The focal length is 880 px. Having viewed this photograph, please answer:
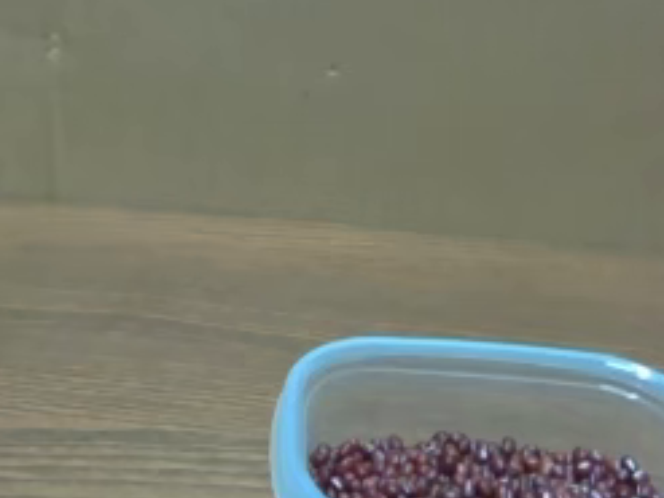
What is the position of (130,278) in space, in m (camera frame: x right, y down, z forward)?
(-0.125, 0.018, 0.529)

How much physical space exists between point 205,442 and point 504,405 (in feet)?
0.441

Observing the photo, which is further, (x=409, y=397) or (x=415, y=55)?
(x=415, y=55)

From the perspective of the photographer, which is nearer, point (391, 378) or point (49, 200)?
point (391, 378)

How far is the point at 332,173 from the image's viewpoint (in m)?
0.618

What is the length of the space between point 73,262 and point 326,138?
19.2 centimetres

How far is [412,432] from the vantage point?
0.362 meters

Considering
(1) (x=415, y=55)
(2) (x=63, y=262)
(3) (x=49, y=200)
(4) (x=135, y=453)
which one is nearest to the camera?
(4) (x=135, y=453)

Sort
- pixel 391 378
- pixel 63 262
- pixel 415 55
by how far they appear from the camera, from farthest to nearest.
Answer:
1. pixel 415 55
2. pixel 63 262
3. pixel 391 378

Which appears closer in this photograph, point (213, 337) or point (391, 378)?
point (391, 378)

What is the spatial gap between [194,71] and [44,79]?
0.106m

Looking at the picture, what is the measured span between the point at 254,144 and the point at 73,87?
0.131 m

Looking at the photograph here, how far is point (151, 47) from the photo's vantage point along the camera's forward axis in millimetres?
578

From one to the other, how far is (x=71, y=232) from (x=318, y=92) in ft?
0.633

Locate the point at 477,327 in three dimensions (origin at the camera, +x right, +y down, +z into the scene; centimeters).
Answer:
(8.3, 4.5, 52.1)

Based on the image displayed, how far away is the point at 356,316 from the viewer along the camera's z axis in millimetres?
516

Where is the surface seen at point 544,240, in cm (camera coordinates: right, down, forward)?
(14.9, -0.6, 64.1)

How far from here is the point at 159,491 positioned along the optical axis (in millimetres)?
365

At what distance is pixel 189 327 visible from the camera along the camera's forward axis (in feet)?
1.598

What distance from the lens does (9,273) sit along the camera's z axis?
20.50 inches

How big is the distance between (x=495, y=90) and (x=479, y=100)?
1.2 cm

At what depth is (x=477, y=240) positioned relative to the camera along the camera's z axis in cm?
62.9

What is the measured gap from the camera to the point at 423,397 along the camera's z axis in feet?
1.173
